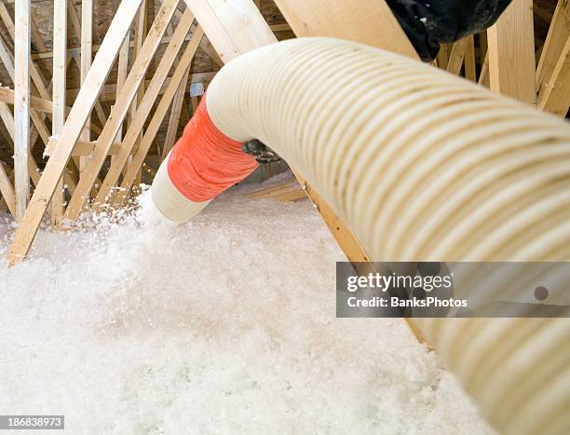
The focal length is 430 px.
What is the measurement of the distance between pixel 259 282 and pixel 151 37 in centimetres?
147

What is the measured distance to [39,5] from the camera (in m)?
3.19

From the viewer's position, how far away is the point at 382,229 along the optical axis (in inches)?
17.2

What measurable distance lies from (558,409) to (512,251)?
12 centimetres

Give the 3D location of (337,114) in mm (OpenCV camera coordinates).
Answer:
(63, -124, 510)

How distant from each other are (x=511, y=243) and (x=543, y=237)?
0.02 metres

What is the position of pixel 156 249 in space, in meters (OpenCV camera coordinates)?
(-0.78, 0.19, 2.58)

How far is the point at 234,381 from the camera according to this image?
5.60 ft

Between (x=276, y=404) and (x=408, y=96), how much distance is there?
4.68ft

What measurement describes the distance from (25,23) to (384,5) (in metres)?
2.22

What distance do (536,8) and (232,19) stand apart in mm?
3174

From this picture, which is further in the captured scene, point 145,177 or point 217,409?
point 145,177

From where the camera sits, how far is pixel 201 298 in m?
2.25

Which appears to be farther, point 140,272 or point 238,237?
point 238,237

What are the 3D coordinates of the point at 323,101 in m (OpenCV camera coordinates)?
(0.05, -0.15, 0.54)

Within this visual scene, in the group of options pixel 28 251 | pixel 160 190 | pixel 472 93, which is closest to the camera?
pixel 472 93

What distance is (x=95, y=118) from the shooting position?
419 cm

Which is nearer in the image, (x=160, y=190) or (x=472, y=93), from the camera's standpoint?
(x=472, y=93)

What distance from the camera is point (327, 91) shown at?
21.5 inches

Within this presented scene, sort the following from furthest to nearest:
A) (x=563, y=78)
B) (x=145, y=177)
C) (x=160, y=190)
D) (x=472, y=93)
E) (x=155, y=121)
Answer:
1. (x=145, y=177)
2. (x=155, y=121)
3. (x=160, y=190)
4. (x=563, y=78)
5. (x=472, y=93)

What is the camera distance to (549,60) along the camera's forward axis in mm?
1547

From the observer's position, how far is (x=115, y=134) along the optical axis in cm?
250

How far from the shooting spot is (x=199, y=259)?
102 inches
